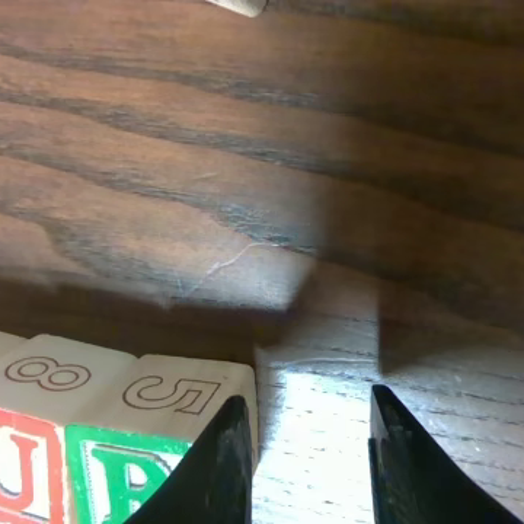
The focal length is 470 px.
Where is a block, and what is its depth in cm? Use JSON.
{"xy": [131, 435], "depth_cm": 9.0}
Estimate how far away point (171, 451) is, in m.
0.09
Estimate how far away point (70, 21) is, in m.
0.10
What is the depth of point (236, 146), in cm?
9.9
